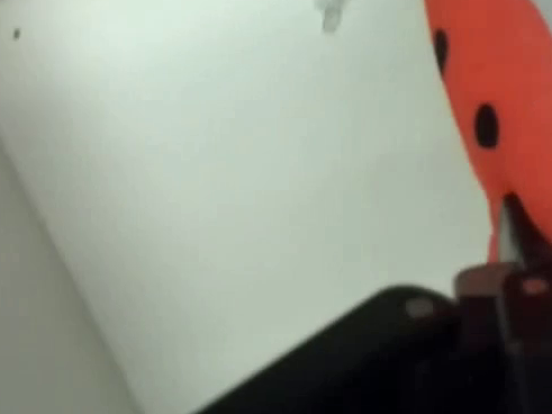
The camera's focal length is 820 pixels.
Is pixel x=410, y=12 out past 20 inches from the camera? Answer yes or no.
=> No
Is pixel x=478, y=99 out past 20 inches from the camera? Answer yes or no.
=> No
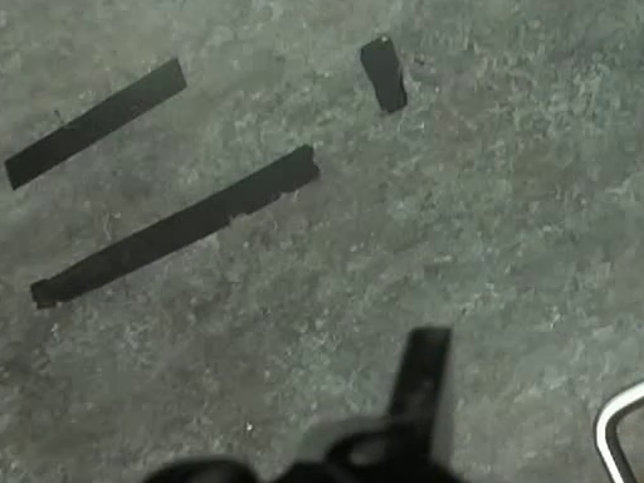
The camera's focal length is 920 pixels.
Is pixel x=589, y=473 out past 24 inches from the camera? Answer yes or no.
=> Yes
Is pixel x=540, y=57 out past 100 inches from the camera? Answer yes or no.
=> No
